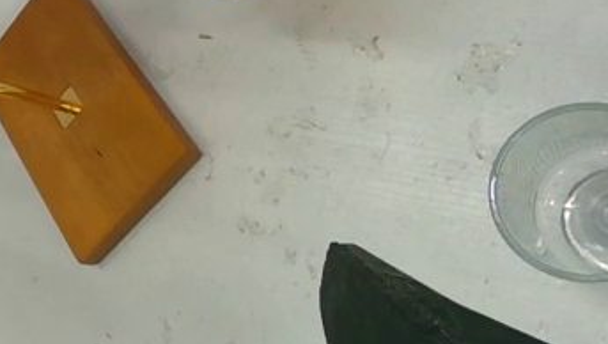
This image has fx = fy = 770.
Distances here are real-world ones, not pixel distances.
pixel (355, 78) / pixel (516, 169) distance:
17.9 centimetres
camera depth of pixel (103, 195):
53.8 centimetres
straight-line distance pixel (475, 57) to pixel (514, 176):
14.8 centimetres
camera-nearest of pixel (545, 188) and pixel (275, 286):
Pixel (545, 188)
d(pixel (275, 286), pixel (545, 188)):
21.0 centimetres
